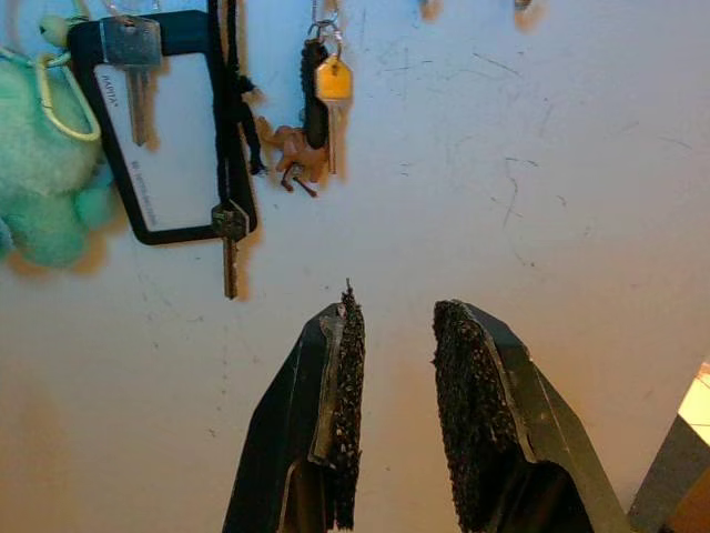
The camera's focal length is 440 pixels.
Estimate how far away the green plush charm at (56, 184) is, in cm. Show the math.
Real size ≈ 9.4 cm
Edges: (56, 76), (56, 267)
Apparent size = 267 - 76 = 191 px
Depth = focal length × real size / apparent size = 440 × 9.4 / 191 = 21.7 cm
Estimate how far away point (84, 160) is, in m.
0.20
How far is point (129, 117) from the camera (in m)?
0.21
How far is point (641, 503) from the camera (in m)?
0.30
